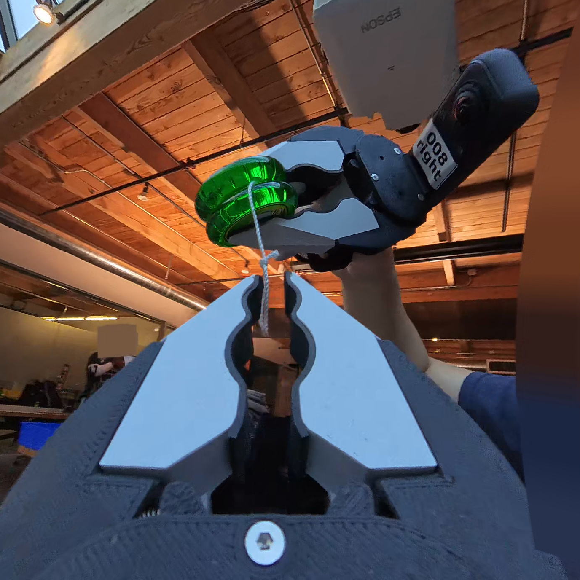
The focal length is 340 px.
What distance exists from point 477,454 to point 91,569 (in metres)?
0.068

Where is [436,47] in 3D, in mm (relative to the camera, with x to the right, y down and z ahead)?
(625, -1035, 1551)

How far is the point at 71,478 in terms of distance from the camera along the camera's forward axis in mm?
59

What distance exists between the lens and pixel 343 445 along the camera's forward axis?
67 millimetres

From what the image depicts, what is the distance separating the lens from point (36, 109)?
2500 mm

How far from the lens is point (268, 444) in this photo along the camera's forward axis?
1.489 metres

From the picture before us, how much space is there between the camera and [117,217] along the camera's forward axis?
4408 millimetres

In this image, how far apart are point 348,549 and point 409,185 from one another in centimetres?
25.0

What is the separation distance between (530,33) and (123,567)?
3.160 metres

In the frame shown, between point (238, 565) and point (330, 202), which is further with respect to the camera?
point (330, 202)

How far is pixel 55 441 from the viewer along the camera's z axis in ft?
0.215

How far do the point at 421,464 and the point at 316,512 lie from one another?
8.867ft

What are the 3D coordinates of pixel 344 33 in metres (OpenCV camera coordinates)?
(0.226, -1.097, 1.541)

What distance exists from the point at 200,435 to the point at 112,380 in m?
0.029

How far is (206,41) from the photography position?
2372 millimetres

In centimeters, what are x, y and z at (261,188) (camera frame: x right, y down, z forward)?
(-1.5, -5.1, 17.5)

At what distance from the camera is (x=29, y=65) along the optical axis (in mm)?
2679

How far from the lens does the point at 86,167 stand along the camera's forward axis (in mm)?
3997

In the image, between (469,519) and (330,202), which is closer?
(469,519)

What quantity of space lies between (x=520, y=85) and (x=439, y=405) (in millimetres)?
192
